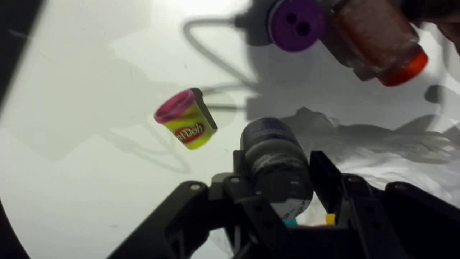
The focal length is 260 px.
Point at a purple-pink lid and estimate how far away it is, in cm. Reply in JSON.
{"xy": [171, 110], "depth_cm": 27.5}
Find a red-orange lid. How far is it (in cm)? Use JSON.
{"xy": [396, 78], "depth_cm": 24.9}
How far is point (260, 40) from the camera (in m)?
0.278
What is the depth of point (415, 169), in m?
0.320
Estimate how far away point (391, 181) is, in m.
0.340
